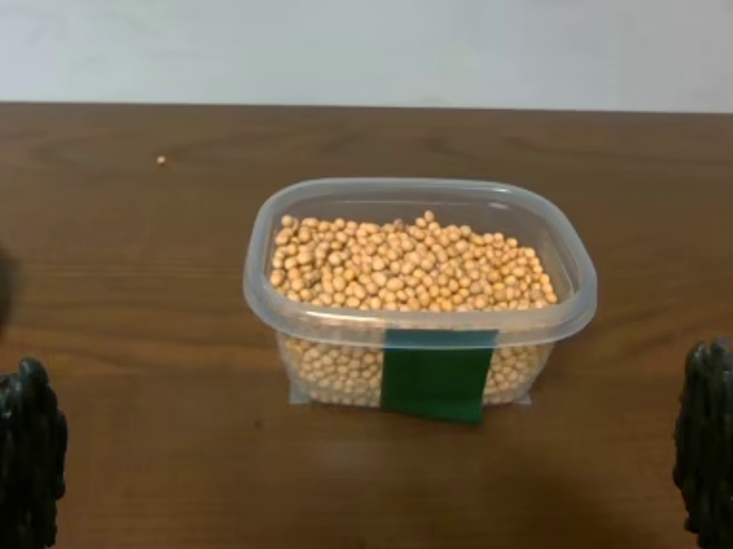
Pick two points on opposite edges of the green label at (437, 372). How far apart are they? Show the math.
Real size ≈ 4.4 cm
Opposite edges: (384, 366), (485, 378)
Size in the image = √((485 - 384)² + (378 - 366)²) = 102 px
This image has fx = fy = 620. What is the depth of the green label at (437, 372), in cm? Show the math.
Depth = focal length · real size / size in the image = 620 · 4.4 / 102 = 26.7 cm
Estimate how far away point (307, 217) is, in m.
0.331
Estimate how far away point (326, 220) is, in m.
0.328
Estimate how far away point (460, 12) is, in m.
0.574
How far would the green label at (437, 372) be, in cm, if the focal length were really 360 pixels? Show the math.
Depth = focal length · real size / size in the image = 360 · 4.4 / 102 = 15.5 cm
